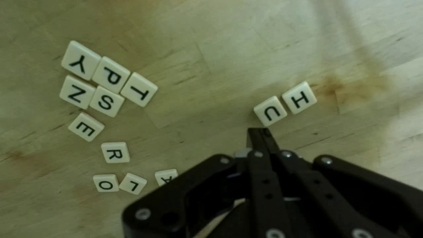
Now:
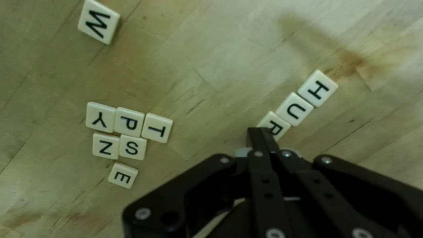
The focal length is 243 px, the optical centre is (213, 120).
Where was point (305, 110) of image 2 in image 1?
[279, 115]
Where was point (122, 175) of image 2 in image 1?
[86, 126]
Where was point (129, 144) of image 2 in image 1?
[104, 97]
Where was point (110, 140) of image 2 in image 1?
[84, 87]
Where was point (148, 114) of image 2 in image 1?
[134, 73]
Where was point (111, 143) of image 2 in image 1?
[84, 91]
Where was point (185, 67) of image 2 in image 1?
[188, 39]
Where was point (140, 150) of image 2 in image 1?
[114, 107]
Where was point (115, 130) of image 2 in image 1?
[93, 78]
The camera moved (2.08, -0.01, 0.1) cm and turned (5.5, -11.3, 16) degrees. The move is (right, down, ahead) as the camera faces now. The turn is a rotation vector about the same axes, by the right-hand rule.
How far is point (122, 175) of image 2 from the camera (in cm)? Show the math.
Match in image 1: (86, 126)
Lens distortion: small
Corrected for the turn = (86, 126) rotated by (-5.5, 11.3, -16) degrees = (149, 174)
Parallax in x = 149 - 122 = 27 px
Pixels from centre = 149 - 213 = -64 px
Depth = (focal length * move right - pixels from centre * move ahead) / parallax = (243 * 2.08 - (-64) * 0.1) / 27 = (505.44 - (-6.4)) / 27 = 511.84 / 27 = 19.0 cm
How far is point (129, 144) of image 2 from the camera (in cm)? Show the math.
Match in image 1: (104, 97)
Lens distortion: small
Corrected for the turn = (104, 97) rotated by (-5.5, 11.3, -16) degrees = (158, 143)
Parallax in x = 158 - 129 = 29 px
Pixels from centre = 158 - 213 = -55 px
Depth = (focal length * move right - pixels from centre * move ahead) / parallax = (243 * 2.08 - (-55) * 0.1) / 29 = (505.44 - (-5.5)) / 29 = 510.94 / 29 = 17.6 cm
